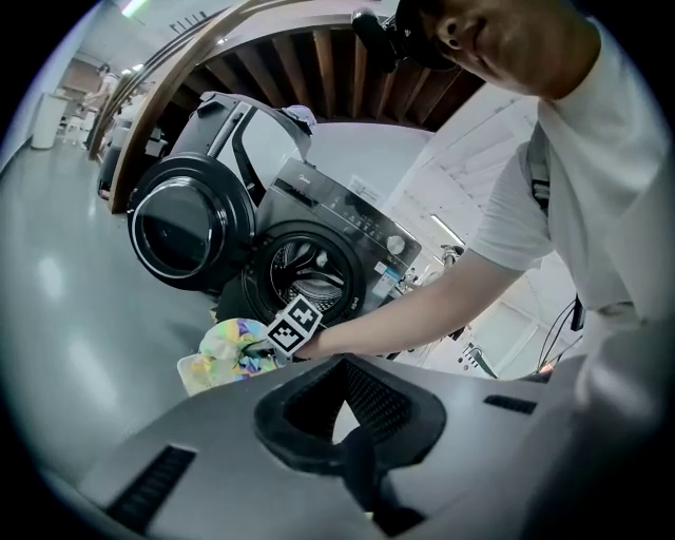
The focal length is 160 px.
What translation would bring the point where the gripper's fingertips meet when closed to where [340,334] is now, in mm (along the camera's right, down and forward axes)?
(-5, 65, 181)

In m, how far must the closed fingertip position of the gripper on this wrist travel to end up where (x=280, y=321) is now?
0.181

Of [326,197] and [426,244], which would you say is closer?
[326,197]

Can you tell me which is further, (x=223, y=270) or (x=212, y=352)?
(x=223, y=270)

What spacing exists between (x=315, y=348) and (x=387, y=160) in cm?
216.7

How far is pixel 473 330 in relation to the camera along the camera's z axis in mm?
2745

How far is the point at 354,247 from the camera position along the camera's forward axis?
542mm

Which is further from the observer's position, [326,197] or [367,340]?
[326,197]

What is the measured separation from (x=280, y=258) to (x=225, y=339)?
0.781m

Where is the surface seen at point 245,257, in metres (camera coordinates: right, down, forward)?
(-0.341, -0.054, 0.532)

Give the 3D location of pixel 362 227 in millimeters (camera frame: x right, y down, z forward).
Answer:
(80, -153, 522)

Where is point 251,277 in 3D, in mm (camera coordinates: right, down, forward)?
(-355, 21, 603)

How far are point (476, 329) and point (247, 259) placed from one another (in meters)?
4.220

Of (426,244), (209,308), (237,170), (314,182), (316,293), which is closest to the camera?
(314,182)

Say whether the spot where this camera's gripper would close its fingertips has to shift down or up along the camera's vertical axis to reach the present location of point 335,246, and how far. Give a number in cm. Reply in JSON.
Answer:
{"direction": "up", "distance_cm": 14.6}

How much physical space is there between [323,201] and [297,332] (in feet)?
1.389

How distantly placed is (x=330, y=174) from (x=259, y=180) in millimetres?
1332

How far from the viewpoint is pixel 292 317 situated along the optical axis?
259 millimetres

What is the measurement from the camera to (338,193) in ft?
1.642

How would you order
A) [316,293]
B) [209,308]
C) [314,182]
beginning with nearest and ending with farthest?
[314,182], [209,308], [316,293]

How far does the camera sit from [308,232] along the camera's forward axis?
1.783 ft

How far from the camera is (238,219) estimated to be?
454 millimetres

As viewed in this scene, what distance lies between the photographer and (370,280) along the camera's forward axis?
0.570 m

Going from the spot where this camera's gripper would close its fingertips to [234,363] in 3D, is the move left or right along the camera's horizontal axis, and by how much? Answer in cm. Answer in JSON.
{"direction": "left", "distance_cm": 23.2}

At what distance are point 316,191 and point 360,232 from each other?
0.204 metres

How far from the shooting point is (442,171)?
2.135 meters

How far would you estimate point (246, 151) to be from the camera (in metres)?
0.567
